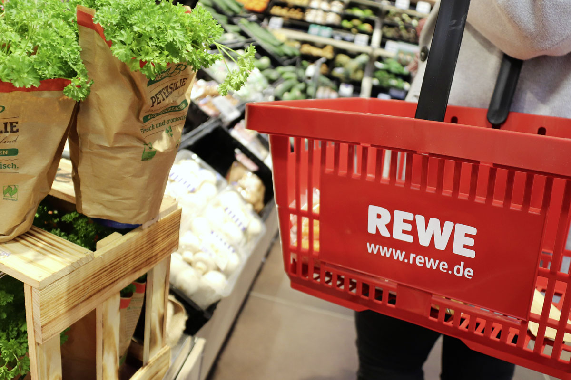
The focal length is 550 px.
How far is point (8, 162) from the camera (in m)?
0.516
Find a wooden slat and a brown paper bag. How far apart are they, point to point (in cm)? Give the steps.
Wooden slat: pixel (104, 275), depth ≈ 57.7 cm
Brown paper bag: pixel (124, 133), depth ≈ 53.2 cm
Gap across the image ≈ 15.0 cm
Depth gap = 57.7 - 53.2 = 4.5 cm
Total distance = √(gap across the image² + depth gap²) = √(15.0² + 4.5²) = 15.7 cm
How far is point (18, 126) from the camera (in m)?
0.508
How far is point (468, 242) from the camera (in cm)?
50.2
